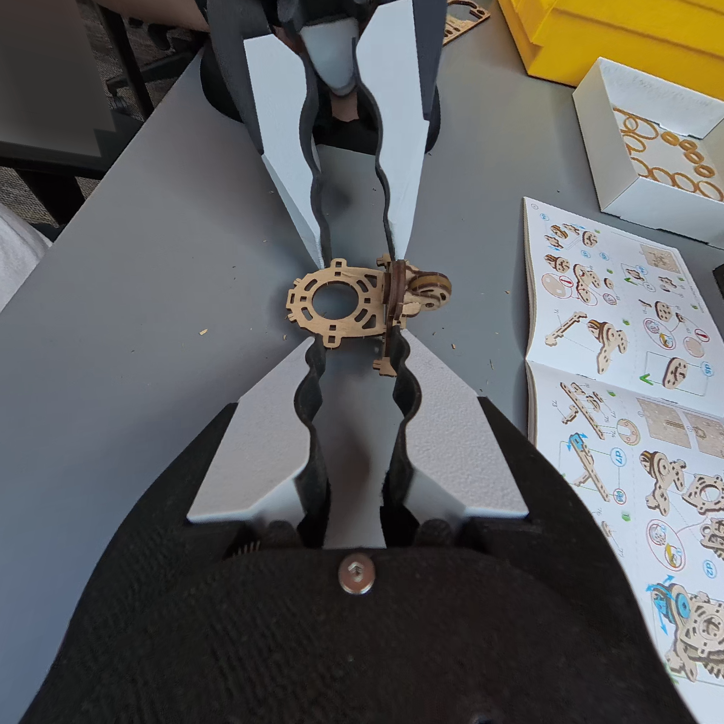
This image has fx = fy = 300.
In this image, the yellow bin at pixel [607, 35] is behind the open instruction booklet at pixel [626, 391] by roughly 4.2 inches.
